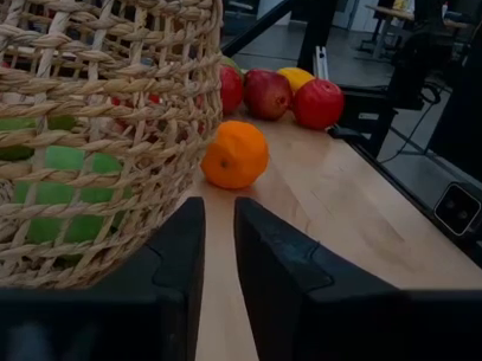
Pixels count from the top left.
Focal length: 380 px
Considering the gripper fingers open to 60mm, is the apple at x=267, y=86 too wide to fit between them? yes
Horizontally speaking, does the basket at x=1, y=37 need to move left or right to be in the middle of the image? right
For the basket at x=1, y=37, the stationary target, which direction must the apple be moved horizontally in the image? left
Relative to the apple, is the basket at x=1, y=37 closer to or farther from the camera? closer
